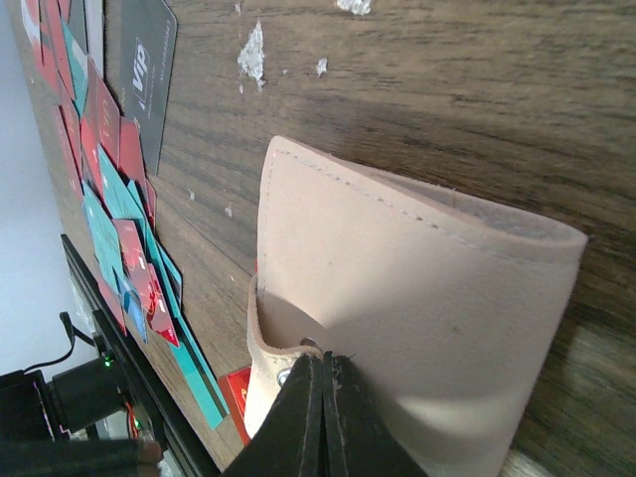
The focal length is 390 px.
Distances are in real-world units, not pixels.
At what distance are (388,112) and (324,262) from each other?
3.6 cm

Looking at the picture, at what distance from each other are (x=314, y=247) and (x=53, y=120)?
42.2cm

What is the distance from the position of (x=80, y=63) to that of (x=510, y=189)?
290 mm

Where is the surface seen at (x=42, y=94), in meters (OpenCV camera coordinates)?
(-0.291, -0.152, 0.407)

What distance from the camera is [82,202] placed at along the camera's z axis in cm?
38.2

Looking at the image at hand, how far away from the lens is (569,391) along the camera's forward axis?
6.9cm

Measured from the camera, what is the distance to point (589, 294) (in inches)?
2.48

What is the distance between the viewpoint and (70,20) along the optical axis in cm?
24.7

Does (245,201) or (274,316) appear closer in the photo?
(274,316)

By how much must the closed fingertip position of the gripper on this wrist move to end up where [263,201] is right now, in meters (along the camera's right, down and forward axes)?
(-0.015, -0.044, 0.006)

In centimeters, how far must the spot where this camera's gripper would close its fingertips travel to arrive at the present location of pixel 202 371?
15.4

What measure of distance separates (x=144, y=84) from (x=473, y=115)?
0.165 m

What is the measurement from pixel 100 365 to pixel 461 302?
17.45 inches

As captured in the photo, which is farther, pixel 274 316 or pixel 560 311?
pixel 274 316

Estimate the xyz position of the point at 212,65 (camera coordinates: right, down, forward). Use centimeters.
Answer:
(-3.6, -6.0, 13.3)

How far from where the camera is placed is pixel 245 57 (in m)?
0.118

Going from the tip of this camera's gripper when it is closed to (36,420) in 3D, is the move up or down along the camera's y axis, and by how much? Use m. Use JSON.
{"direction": "down", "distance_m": 0.133}

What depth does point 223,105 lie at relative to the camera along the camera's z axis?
13.5 cm

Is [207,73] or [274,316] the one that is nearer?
[274,316]

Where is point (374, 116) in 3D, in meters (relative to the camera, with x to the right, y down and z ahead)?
(0.013, -0.027, 0.087)

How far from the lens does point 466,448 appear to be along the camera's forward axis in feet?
0.241

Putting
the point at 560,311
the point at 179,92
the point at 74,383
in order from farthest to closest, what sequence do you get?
the point at 74,383
the point at 179,92
the point at 560,311

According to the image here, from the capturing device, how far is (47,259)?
61.5 centimetres

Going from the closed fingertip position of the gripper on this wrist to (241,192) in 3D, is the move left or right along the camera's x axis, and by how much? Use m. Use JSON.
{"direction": "left", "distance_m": 0.028}

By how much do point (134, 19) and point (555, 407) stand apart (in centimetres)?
20.7

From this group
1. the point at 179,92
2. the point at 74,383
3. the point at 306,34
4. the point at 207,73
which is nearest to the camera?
the point at 306,34

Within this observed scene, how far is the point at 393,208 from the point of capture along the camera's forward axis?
0.229 feet
